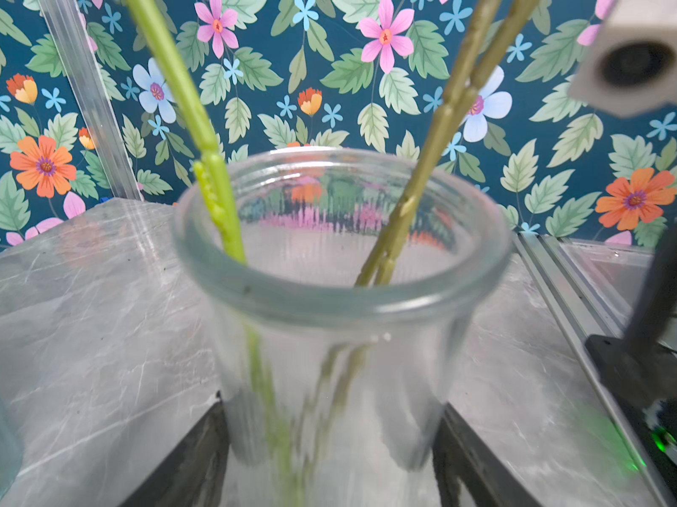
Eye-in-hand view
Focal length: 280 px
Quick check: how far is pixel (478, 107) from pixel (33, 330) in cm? 57.5 centimeters
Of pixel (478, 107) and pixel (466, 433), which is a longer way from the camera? pixel (478, 107)
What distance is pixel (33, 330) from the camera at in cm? 27.6 centimeters
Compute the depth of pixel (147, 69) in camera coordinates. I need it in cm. 45.9 centimeters
